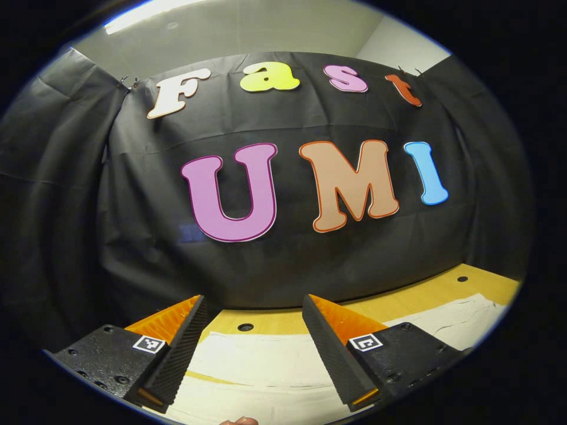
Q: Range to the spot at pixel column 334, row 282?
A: Approximately 59.4 cm
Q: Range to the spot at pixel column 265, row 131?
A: Approximately 56.6 cm
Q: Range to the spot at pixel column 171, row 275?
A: Approximately 58.0 cm
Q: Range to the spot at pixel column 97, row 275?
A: Approximately 48.8 cm
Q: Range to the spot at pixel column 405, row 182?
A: Approximately 56.9 cm
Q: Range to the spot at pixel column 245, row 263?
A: Approximately 58.0 cm
